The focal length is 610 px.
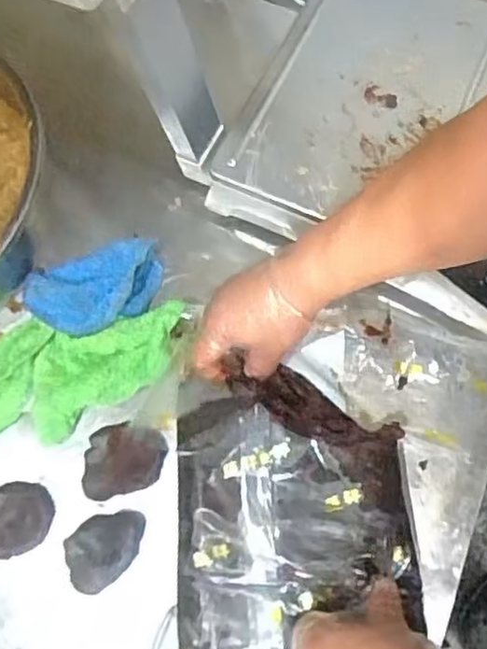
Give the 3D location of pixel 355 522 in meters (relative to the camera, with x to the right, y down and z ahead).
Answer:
(0.097, 0.156, 0.544)

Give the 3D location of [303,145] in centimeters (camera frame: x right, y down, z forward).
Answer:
(5.6, -17.0, 55.8)

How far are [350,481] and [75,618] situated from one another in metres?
0.269

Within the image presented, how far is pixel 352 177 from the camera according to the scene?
545 millimetres

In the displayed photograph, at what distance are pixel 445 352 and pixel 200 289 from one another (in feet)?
0.879

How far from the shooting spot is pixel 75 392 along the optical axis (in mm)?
657

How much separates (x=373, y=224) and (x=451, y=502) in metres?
0.311

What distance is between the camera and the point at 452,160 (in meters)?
0.352

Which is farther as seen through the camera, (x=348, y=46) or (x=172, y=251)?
(x=172, y=251)

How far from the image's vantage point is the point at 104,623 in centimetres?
62.6

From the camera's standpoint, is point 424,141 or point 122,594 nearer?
point 424,141

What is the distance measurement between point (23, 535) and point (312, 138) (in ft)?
1.447

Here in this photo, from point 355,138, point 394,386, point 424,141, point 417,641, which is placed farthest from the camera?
point 394,386

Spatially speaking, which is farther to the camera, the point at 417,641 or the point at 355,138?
the point at 355,138

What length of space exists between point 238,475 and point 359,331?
177 mm

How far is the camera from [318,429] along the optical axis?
1.857 ft

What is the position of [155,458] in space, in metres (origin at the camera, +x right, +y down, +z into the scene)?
(-0.075, 0.116, 0.638)

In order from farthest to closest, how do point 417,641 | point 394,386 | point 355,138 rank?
point 394,386, point 355,138, point 417,641

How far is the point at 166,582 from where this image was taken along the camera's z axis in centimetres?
62.1

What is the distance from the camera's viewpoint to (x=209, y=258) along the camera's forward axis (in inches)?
26.64

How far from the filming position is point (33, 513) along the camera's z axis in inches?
25.62

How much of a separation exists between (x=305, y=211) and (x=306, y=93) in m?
0.117

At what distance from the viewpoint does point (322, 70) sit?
56.5cm
